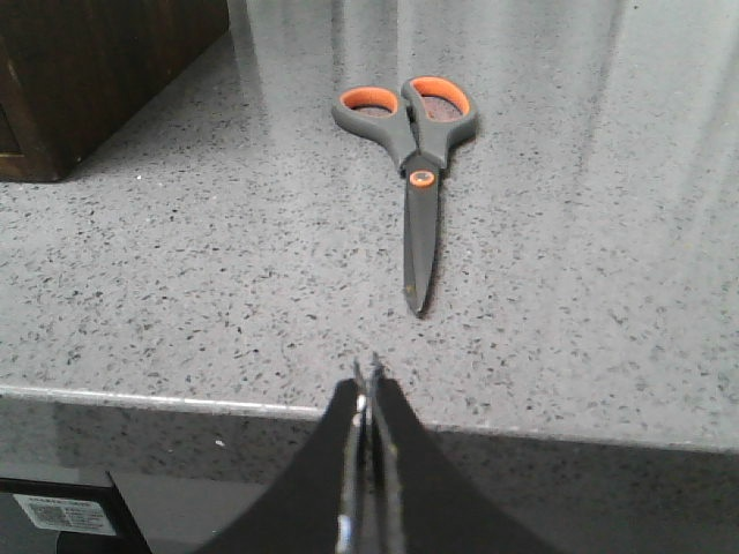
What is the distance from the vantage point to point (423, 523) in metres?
0.063

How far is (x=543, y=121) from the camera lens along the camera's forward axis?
0.316 m

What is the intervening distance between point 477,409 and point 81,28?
0.850 feet

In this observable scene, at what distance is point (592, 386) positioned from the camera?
0.171 m

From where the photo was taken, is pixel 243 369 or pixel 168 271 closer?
pixel 243 369

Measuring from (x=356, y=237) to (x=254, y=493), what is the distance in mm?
104

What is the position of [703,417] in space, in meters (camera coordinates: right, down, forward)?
(0.093, 0.043, 0.161)

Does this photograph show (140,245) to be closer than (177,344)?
No

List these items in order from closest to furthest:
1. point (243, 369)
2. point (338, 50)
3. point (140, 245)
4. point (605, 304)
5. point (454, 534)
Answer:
point (454, 534) < point (243, 369) < point (605, 304) < point (140, 245) < point (338, 50)

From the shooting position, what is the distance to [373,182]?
26.8 centimetres

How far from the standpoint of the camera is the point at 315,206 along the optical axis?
0.830 feet

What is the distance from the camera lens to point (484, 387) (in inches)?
6.75

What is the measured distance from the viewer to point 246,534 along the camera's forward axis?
6.2cm

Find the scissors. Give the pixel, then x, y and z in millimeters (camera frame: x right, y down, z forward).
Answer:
[420,144], at (23, -59, 278)

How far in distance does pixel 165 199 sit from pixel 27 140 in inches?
2.62

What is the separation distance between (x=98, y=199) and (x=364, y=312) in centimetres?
14.5

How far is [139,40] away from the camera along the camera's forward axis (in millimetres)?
330

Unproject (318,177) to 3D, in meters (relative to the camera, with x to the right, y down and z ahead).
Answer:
(-0.027, -0.042, 0.273)
